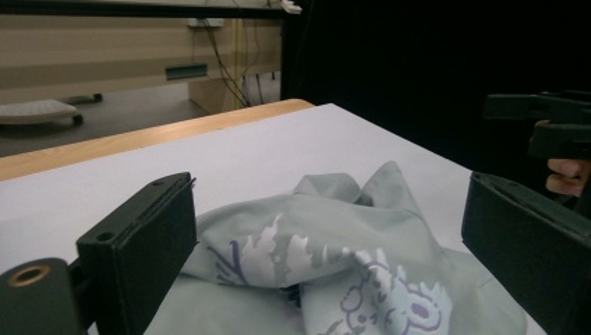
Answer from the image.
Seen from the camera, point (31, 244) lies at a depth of 10.8 inches.
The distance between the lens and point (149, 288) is 2.7 inches.
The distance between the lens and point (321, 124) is 22.4 inches.
